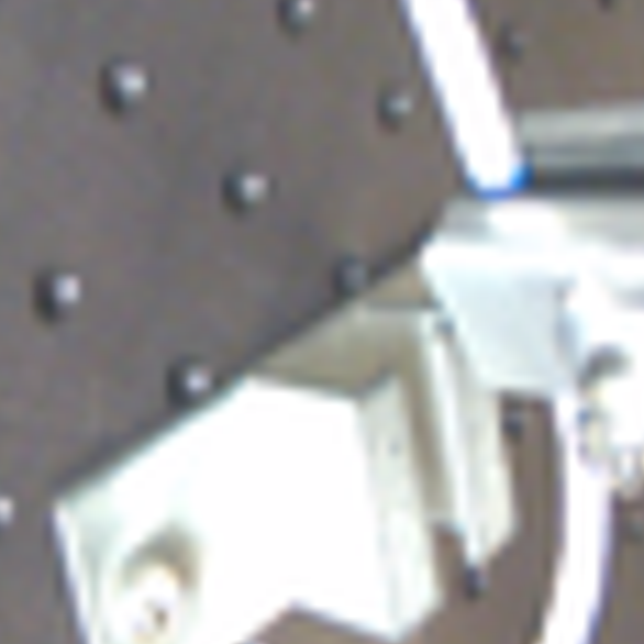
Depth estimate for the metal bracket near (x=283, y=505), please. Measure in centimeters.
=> 18.1 centimeters
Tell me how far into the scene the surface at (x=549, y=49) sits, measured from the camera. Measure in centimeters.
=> 23.4 centimeters
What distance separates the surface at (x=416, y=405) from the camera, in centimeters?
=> 18.7 centimeters
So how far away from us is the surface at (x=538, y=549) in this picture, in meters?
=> 0.237 meters
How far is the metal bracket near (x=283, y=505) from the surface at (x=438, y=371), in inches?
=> 1.1 inches
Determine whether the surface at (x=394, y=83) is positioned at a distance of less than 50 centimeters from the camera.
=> yes
